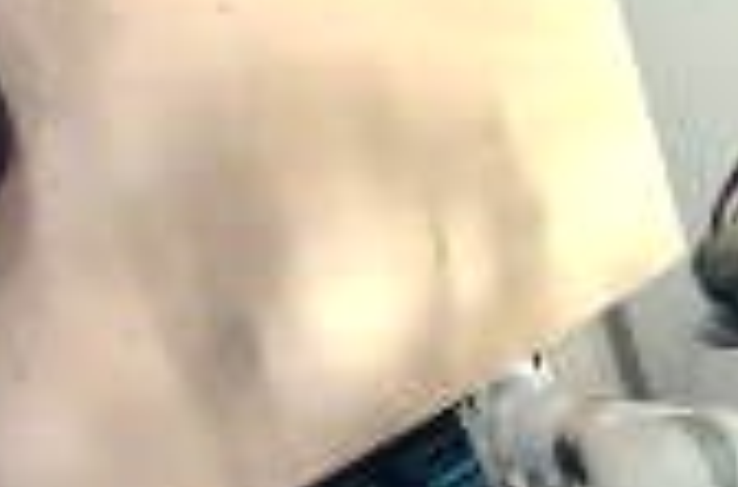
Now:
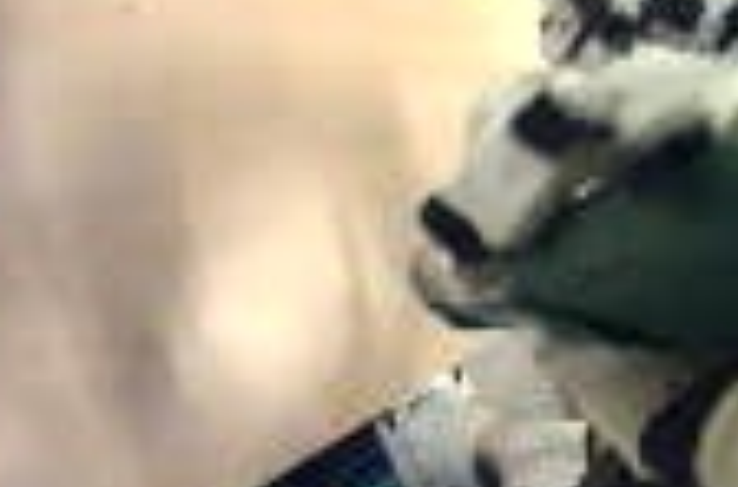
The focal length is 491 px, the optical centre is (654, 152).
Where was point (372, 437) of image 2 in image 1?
[453, 419]
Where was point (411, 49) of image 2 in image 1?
[497, 49]
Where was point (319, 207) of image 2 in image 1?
[414, 198]
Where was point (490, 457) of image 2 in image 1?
[571, 441]
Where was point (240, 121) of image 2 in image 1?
[338, 115]
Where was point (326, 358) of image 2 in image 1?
[416, 342]
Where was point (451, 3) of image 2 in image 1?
[532, 5]
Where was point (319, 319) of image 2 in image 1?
[411, 304]
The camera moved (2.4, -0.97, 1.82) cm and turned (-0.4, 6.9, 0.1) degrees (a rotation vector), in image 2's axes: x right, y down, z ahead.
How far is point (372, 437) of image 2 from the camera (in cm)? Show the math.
In image 1: (453, 419)
Lens distortion: too large to triangulate
Depth by eye: about 43.6 cm
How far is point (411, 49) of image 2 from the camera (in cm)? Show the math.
In image 1: (497, 49)
Lens distortion: too large to triangulate
Depth by eye: about 55.4 cm
